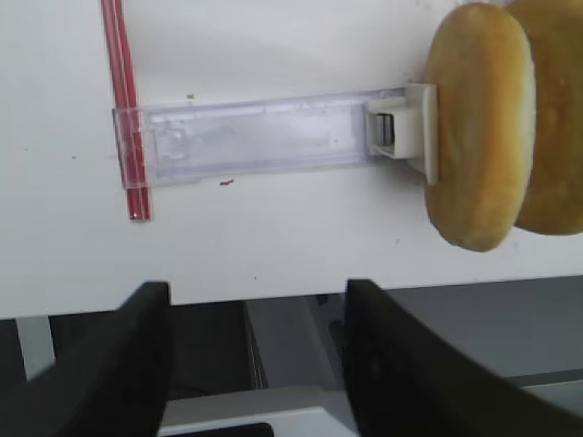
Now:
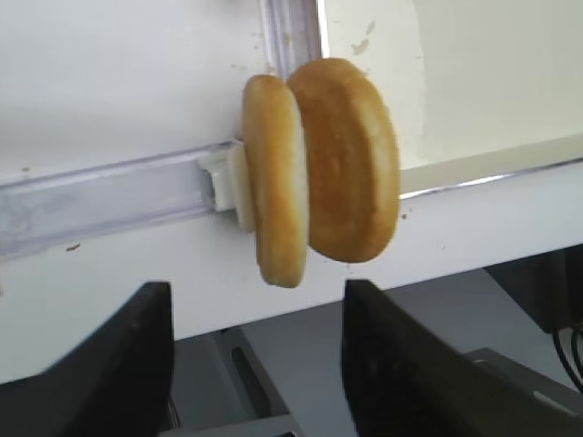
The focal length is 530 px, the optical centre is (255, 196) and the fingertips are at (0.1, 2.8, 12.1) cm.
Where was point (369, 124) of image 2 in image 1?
out of view
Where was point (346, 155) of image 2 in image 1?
[571, 105]
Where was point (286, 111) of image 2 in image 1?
[516, 41]
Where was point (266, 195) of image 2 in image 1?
[478, 137]
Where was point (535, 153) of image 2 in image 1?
out of view
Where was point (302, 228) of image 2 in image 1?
[523, 180]
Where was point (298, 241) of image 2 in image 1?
[515, 194]
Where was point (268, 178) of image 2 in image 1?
[485, 118]
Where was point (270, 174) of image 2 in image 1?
[491, 113]
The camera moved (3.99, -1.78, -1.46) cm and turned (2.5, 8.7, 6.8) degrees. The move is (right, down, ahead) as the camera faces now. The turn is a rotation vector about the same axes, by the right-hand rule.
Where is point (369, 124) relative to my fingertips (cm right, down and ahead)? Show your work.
Match in image 1: out of view, so can't triangulate
Depth by eye ≈ 20.2 cm
Right of the camera = (x − centre x) × depth ÷ focal length = (369 − 255) × 20.2 ÷ 530 = 4.3 cm
Down from the camera = (y − centre y) × depth ÷ focal length = (124 − 196) × 20.2 ÷ 530 = -2.7 cm
From the fingertips = (right, down, depth) − fingertips = (4.3, -2.7, 20.2) − (0.1, 2.8, 12.1) = (4.2, -5.5, 8.1) cm
Between the fingers? no
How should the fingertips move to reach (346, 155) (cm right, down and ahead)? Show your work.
Match in image 1: (571, 105)
Lens distortion: small
With the camera's turn undone = (571, 105) rotated by (-2.5, -8.7, -6.8) degrees = (458, 105)
Parallax in x = 458 − 346 = 112 px
Pixels from centre = 458 − 255 = 203 px
Depth = (focal length × move right − pixels from centre × move ahead) ÷ parallax = (530 × 3.99 − 203 × (-1.46)) ÷ 112 = (2114.7 − (-296.38)) ÷ 112 = 2411.08 ÷ 112 = 21.5 cm
Right of the camera = (x − centre x) × depth ÷ focal length = (346 − 255) × 21.5 ÷ 530 = 3.7 cm
Down from the camera = (y − centre y) × depth ÷ focal length = (155 − 196) × 21.5 ÷ 530 = -1.7 cm
From the fingertips = (right, down, depth) − fingertips = (3.7, -1.7, 21.5) − (0.1, 2.8, 12.1) = (3.6, -4.5, 9.4) cm
Between the fingers? no
